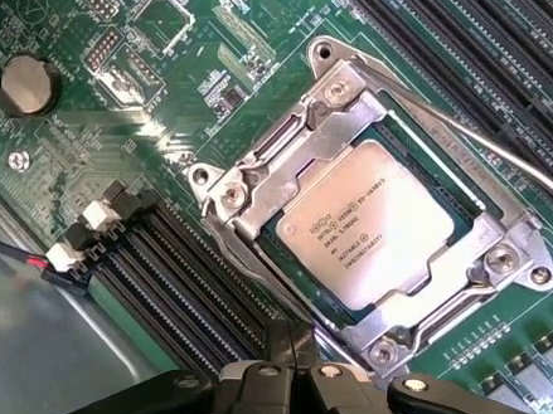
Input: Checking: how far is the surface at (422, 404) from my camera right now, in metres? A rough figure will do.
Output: 0.09 metres.
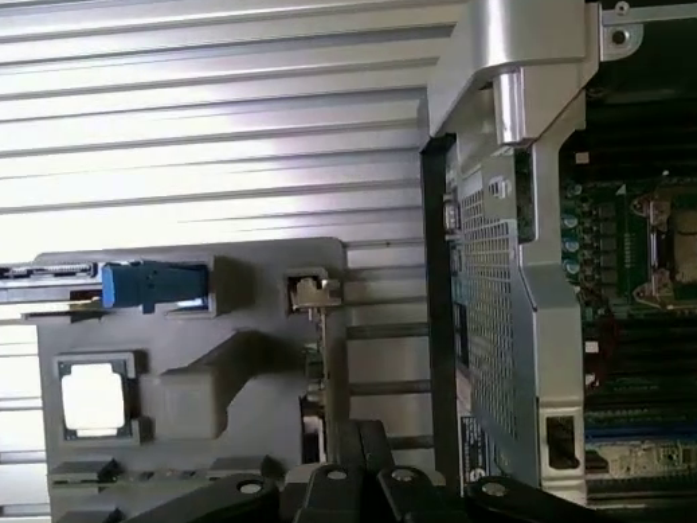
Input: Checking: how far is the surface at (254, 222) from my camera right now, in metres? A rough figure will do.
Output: 0.36 metres.
